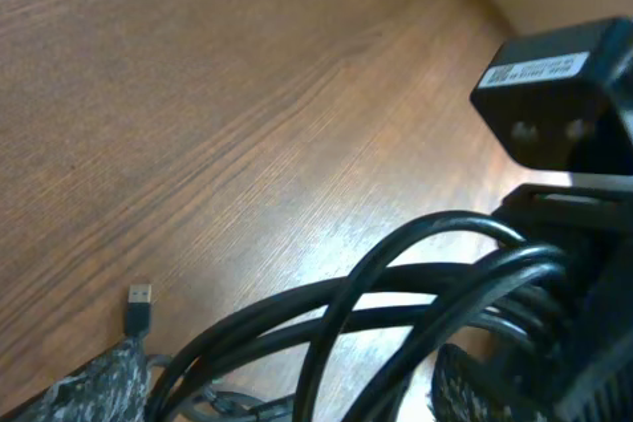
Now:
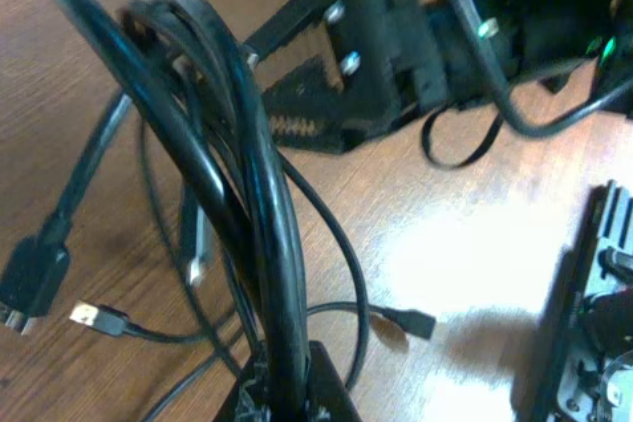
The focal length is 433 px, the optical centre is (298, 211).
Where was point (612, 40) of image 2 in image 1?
moved
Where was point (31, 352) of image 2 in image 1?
[1, 314]
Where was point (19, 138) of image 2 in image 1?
out of view
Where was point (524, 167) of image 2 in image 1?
[487, 183]
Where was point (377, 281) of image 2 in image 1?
hidden
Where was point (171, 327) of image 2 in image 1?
[172, 298]
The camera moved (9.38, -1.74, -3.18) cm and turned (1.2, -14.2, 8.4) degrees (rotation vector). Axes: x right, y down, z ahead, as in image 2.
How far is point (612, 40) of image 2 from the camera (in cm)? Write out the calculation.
In image 1: it moved, so can't triangulate
Depth ≈ 20.8 cm
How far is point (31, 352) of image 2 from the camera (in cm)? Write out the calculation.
In image 1: (1, 314)
Lens distortion: small
Without the rotation = (1, 314) rotated by (-1.2, 14.2, -8.4) degrees = (153, 341)
Parallax in x = 153 - 31 = 122 px
Pixels from centre = 153 - 298 = -145 px
Depth = (focal length × move right - pixels from centre × move ahead) / parallax = (433 × 9.38 - (-145) × (-3.18)) / 122 = (4061.54 - 461.1) / 122 = 3600.44 / 122 = 29.5 cm
